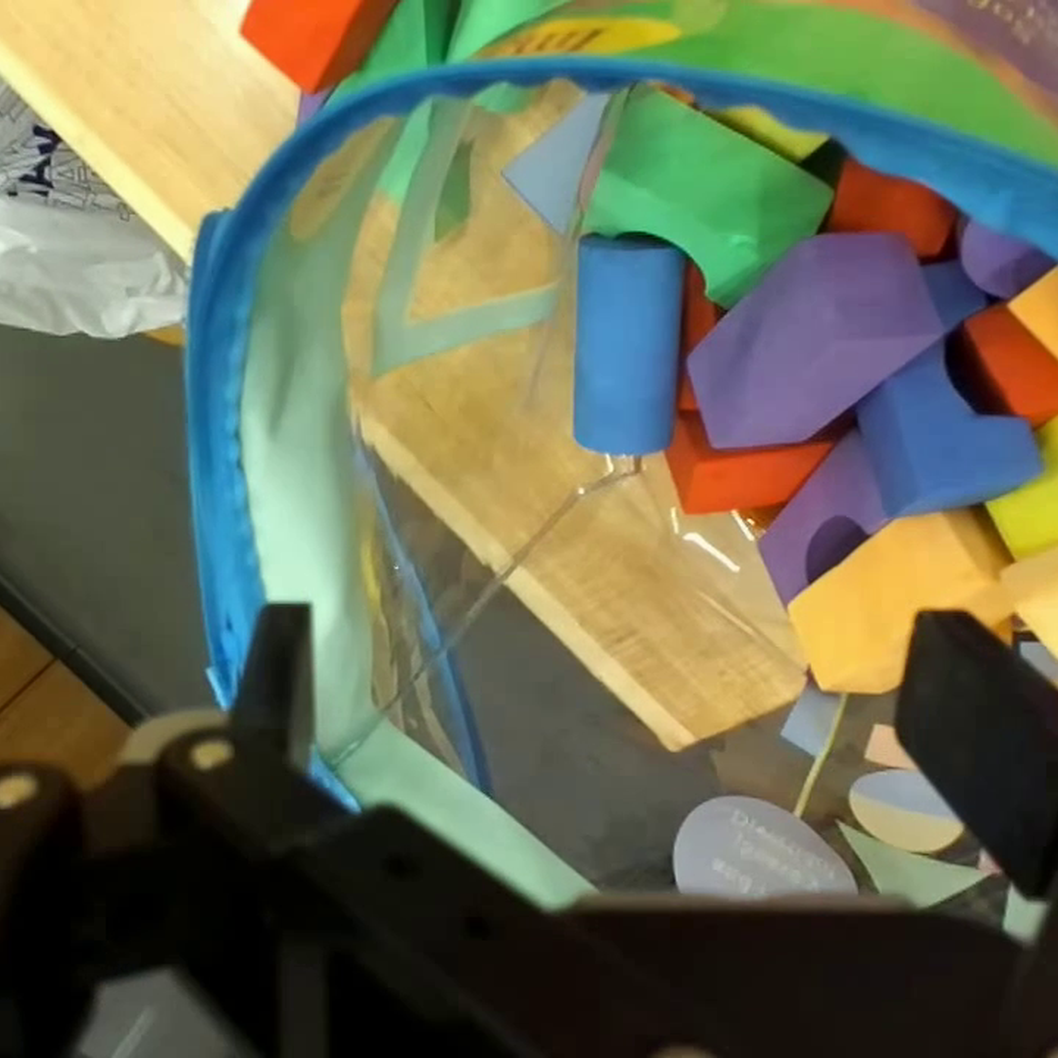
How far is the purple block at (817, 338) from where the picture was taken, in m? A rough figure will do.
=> 0.32 m
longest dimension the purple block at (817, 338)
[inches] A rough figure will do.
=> 3 in
